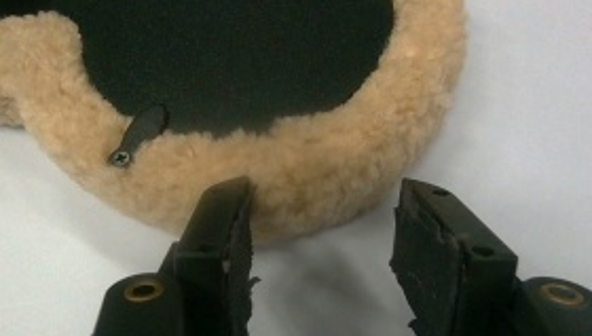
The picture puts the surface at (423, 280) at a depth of three inches.
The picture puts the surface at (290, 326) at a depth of five inches.
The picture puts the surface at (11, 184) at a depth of five inches.
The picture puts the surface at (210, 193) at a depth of three inches.
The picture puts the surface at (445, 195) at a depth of four inches.
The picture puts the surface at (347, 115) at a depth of five inches.
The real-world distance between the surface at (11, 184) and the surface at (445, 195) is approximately five inches.
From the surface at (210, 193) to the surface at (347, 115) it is two inches.
